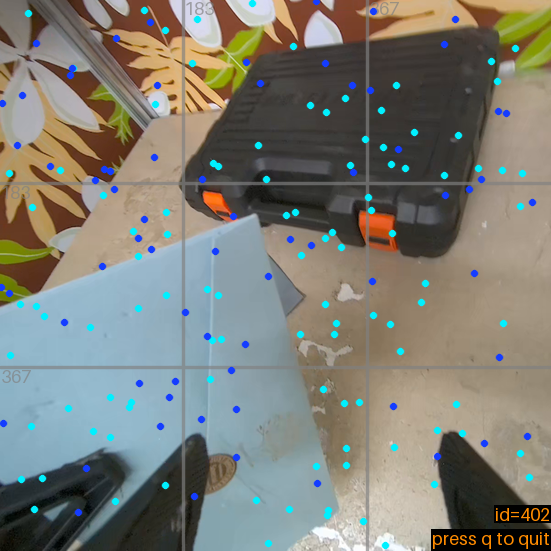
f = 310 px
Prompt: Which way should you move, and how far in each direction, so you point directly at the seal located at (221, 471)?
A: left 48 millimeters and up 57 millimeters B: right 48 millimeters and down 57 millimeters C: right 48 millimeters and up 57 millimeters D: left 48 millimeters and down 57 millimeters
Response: D

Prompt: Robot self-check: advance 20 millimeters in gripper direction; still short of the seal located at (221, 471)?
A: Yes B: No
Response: A

